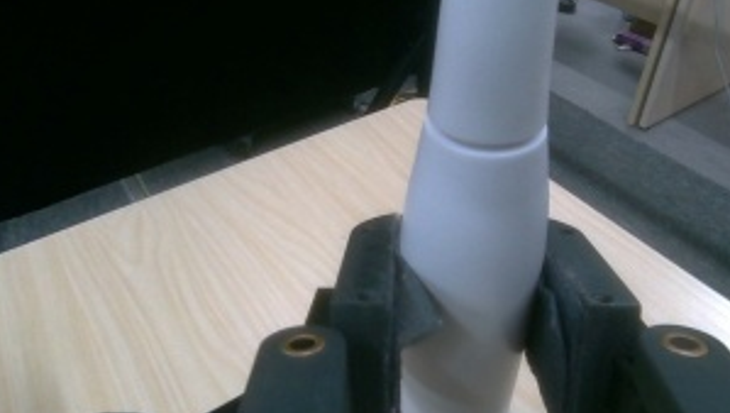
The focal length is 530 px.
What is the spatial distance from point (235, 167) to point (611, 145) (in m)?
1.49

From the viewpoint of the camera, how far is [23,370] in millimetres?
381

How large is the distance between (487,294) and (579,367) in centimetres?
1.8

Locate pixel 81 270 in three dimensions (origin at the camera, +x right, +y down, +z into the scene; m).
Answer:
(-0.229, 0.052, 0.449)

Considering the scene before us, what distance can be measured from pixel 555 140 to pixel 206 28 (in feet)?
4.51

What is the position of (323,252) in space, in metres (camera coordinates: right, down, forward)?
(-0.034, 0.039, 0.446)

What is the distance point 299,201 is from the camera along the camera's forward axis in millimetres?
498

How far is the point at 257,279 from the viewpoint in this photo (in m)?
0.43

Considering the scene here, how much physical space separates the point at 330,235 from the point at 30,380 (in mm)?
235

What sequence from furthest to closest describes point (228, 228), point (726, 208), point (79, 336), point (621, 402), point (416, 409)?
point (726, 208), point (228, 228), point (79, 336), point (416, 409), point (621, 402)

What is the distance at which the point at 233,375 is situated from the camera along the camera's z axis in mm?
365

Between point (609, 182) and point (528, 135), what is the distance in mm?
1656

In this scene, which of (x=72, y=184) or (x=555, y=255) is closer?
(x=555, y=255)

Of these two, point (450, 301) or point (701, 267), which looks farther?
point (701, 267)

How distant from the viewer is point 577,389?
0.07 meters

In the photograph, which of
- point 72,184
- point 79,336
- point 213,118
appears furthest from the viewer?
point 213,118

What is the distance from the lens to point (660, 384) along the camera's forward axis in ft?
0.20

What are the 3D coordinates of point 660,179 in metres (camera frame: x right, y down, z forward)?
(0.906, -0.083, 1.553)

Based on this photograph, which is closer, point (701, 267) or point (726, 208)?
point (701, 267)

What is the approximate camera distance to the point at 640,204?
4.860ft

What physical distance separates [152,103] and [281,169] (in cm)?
20.6

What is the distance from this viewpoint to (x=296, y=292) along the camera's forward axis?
0.42m

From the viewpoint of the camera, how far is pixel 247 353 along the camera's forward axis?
37.7cm
